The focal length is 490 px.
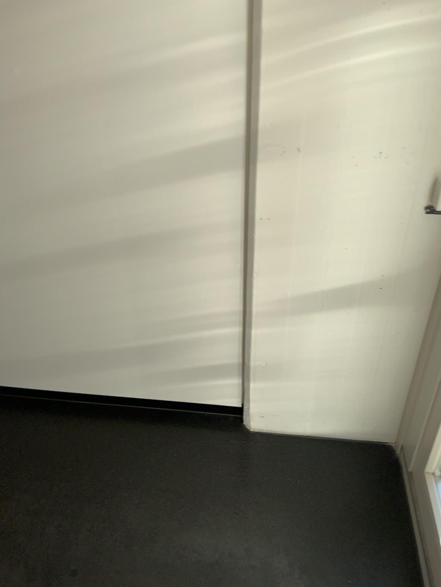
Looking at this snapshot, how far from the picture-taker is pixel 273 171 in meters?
1.27

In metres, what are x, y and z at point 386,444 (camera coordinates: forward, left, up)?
(1.75, -0.59, -0.55)

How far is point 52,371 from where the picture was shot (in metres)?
1.86

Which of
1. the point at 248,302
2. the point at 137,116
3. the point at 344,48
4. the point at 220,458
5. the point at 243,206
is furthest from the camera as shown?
the point at 220,458

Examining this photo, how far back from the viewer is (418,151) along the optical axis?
1.19 m

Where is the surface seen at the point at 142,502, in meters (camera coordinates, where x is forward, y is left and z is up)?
(1.58, 0.26, -0.68)

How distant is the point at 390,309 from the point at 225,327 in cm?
53

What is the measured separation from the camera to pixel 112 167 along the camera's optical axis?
137 centimetres

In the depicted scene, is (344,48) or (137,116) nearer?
(344,48)

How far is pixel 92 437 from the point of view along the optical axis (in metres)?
1.80

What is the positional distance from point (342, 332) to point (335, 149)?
0.58 m

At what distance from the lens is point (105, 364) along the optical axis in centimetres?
180

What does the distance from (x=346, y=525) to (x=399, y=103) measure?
3.99ft

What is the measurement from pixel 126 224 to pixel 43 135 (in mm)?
330

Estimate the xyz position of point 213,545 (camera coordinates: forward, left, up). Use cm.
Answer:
(145, 2, -76)

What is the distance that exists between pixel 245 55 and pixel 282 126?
0.61ft

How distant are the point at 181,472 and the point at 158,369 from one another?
0.36m

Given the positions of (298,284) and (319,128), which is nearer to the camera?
(319,128)

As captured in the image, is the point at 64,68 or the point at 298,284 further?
the point at 298,284

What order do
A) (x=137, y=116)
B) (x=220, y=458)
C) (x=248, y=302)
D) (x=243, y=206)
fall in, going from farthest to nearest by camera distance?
(x=220, y=458)
(x=248, y=302)
(x=243, y=206)
(x=137, y=116)

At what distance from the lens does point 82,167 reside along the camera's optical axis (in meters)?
1.38

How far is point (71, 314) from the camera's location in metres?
1.69

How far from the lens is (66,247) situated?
153cm
